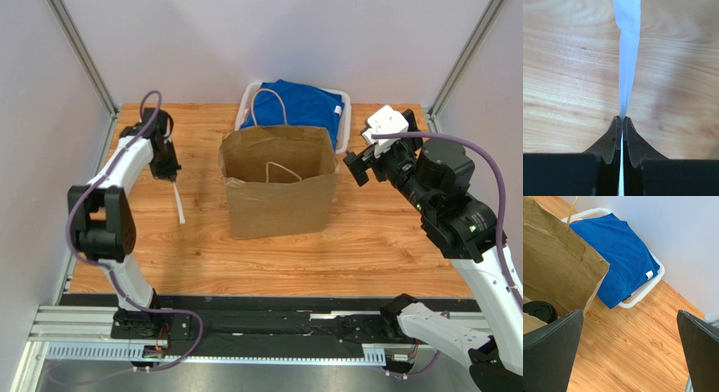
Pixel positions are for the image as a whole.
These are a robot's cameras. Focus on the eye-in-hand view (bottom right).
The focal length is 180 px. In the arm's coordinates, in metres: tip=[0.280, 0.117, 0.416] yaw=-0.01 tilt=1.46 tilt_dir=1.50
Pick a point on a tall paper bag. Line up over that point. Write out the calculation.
Tall paper bag: at (532, 249)
Where the gripper would land: (563, 373)
Error right in the image ≈ -0.130 m
Error up in the image ≈ 0.206 m
Image right, in the arm's axes = (cos(yaw), sin(yaw)) = (cos(-0.01), sin(-0.01)) = (1.000, -0.010)
Image up, in the arm's axes = (-sin(yaw), cos(yaw)) = (0.010, 1.000)
Move = error right × image right + error up × image up = -0.130 × (1.000, -0.010) + 0.206 × (0.010, 1.000) = (-0.128, 0.207) m
Target = tip + move = (0.280, 0.117) + (-0.128, 0.207) = (0.152, 0.324) m
Length of the move = √((-0.128)² + 0.207²) = 0.243 m
Lined up already (within 0.02 m)? 0.243 ≥ 0.02, so no
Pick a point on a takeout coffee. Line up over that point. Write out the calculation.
Takeout coffee: at (537, 311)
Where the gripper would land: (563, 373)
Error right in the image ≈ -0.094 m
Error up in the image ≈ 0.116 m
Image right, in the arm's axes = (cos(yaw), sin(yaw)) = (cos(-0.01), sin(-0.01)) = (1.000, -0.010)
Image up, in the arm's axes = (-sin(yaw), cos(yaw)) = (0.010, 1.000)
Move = error right × image right + error up × image up = -0.094 × (1.000, -0.010) + 0.116 × (0.010, 1.000) = (-0.093, 0.117) m
Target = tip + move = (0.280, 0.117) + (-0.093, 0.117) = (0.187, 0.234) m
Length of the move = √((-0.093)² + 0.117²) = 0.149 m
Lined up already (within 0.02 m)? 0.149 ≥ 0.02, so no
